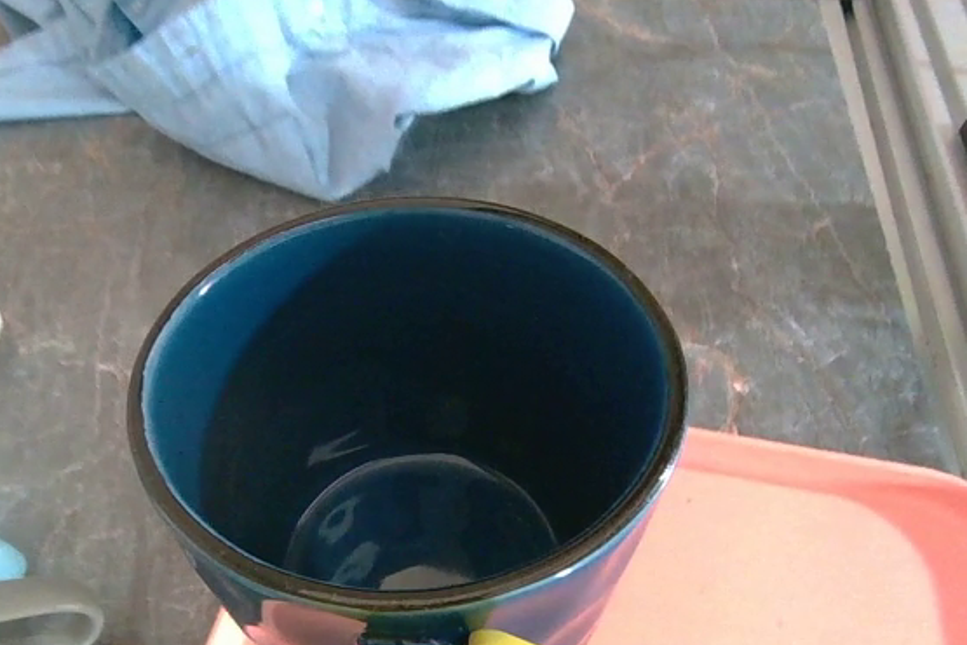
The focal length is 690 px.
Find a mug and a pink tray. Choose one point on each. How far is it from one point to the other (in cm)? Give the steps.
Mug: pixel (406, 408), depth ≈ 17.2 cm
Pink tray: pixel (786, 609), depth ≈ 23.5 cm
Gap across the image ≈ 14.8 cm
Depth gap = 23.5 − 17.2 = 6.3 cm
Straight-line distance = √(gap across the image² + depth gap²) = √(14.8² + 6.3²) = 16.1 cm
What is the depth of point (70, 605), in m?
0.214
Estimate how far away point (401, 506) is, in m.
0.176
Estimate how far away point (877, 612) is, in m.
0.231
